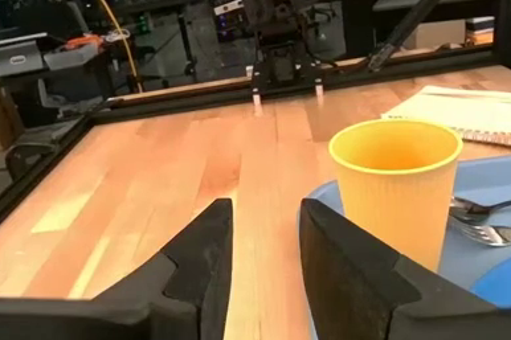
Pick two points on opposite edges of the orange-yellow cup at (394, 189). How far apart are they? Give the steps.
True size ≈ 7.3 cm
Endpoints: (338, 178), (449, 200)
Size in pixels = sqrt((449 - 338)^2 + (200 - 178)^2) = 113 px
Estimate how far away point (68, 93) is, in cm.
334.6
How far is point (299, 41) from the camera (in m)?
0.69
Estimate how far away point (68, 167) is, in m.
0.68
